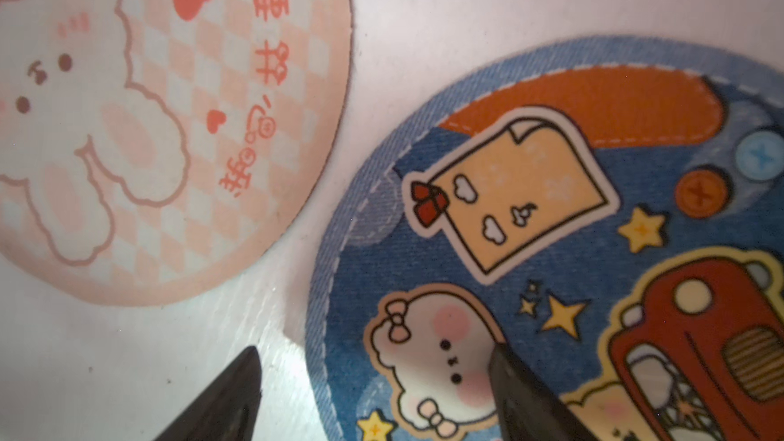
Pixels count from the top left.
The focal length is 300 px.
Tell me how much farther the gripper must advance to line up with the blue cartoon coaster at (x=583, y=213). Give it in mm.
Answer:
15 millimeters
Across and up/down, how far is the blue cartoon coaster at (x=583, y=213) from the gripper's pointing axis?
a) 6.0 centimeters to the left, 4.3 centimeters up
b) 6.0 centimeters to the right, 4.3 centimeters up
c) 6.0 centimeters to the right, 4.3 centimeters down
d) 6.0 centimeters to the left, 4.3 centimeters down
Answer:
b)
